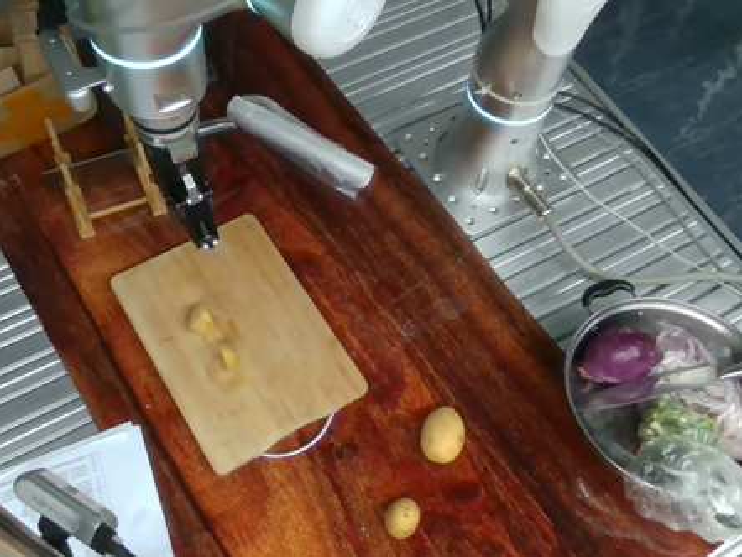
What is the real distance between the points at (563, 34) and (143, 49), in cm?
53.7
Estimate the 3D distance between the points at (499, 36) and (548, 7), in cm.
10.5
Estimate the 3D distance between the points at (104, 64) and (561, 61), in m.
0.59
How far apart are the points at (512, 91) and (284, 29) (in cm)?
48.9
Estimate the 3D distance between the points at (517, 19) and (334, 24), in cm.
41.4
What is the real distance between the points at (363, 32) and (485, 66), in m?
0.42
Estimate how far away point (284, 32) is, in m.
0.64
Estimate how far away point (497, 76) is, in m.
1.02
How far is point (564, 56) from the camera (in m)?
0.99
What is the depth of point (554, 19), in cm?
90.0
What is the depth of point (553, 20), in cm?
90.3
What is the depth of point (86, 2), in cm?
62.5
